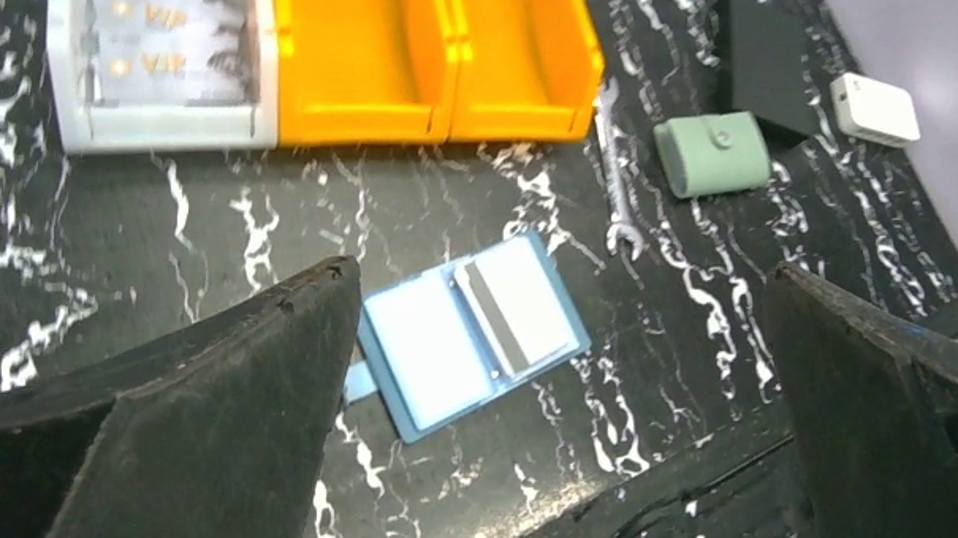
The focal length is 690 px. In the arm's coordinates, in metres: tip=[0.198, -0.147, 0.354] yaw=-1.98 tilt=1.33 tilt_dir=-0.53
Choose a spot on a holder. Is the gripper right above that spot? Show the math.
Holder: at (420, 342)
Spot straight below the gripper: (323, 419)
Gap right in the image ~ 0.055 m
Gap up in the image ~ 0.053 m
Image right, in the arm's axes = (cos(yaw), sin(yaw)) = (cos(-1.98), sin(-1.98)) = (-0.398, -0.917)
Image up, in the arm's axes = (-sin(yaw), cos(yaw)) = (0.917, -0.398)
Move = gap right * image right + gap up * image up = 0.055 * (-0.398, -0.917) + 0.053 * (0.917, -0.398) = (0.027, -0.072) m
Target = tip + move = (0.198, -0.147) + (0.027, -0.072) = (0.225, -0.219) m
Distance to move = sqrt(0.027**2 + (-0.072)**2) = 0.077 m
Lined up (within 0.02 m)? 0.077 >= 0.02, so no
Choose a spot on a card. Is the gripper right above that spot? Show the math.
Card: at (520, 303)
Spot straight below the gripper: (323, 419)
Gap right in the image ~ 0.126 m
Gap up in the image ~ 0.089 m
Image right, in the arm's axes = (cos(yaw), sin(yaw)) = (cos(-1.98), sin(-1.98)) = (-0.398, -0.917)
Image up, in the arm's axes = (-sin(yaw), cos(yaw)) = (0.917, -0.398)
Move = gap right * image right + gap up * image up = 0.126 * (-0.398, -0.917) + 0.089 * (0.917, -0.398) = (0.031, -0.151) m
Target = tip + move = (0.198, -0.147) + (0.031, -0.151) = (0.229, -0.298) m
Distance to move = sqrt(0.031**2 + (-0.151)**2) = 0.154 m
Lined up (within 0.02 m)? 0.154 >= 0.02, so no
